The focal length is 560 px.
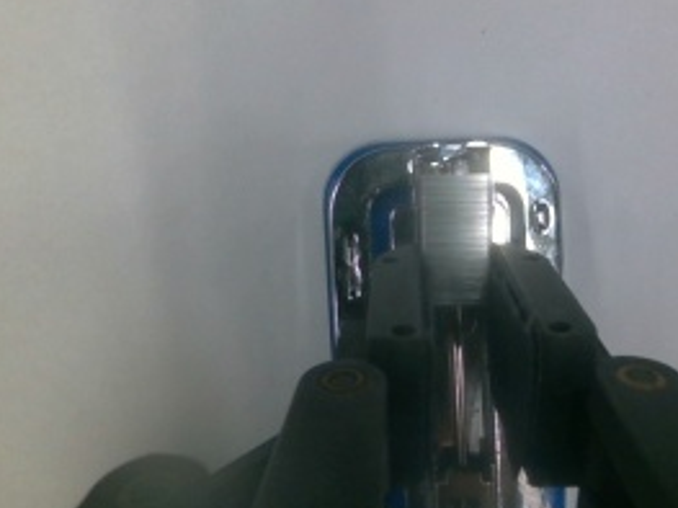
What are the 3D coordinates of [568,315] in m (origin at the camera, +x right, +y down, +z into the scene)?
(0.031, 0.008, 0.073)

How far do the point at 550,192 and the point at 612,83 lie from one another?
40 millimetres

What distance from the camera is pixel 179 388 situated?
0.494 feet

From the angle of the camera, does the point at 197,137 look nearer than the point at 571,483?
No

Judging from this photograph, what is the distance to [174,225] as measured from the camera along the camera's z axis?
0.151 metres

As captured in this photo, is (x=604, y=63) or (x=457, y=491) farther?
(x=604, y=63)

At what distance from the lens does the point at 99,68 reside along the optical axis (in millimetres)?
153

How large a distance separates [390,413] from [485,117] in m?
0.094

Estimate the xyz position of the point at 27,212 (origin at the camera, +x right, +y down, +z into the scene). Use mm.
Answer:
(-80, -11, 155)

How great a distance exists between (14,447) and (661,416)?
6.21 inches

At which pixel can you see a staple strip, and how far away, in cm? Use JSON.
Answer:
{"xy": [455, 233], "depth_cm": 9.4}

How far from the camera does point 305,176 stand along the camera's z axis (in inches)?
5.78

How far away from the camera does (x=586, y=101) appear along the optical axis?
138 millimetres

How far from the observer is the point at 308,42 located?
0.147 metres

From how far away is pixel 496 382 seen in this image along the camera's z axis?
88mm

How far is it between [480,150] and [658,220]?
5.4 cm

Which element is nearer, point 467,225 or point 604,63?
point 467,225

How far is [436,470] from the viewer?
3.70 inches
